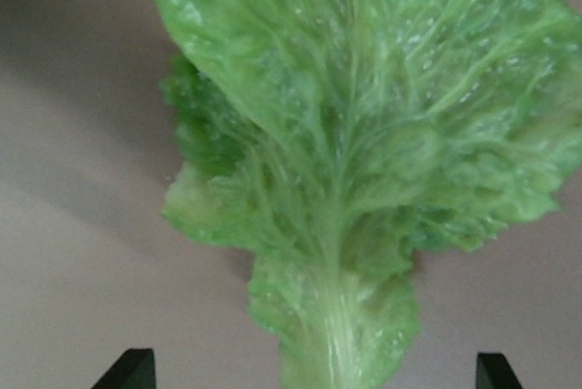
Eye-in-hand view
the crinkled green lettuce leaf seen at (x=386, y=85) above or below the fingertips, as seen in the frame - above
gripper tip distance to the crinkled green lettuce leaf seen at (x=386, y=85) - 87 millimeters
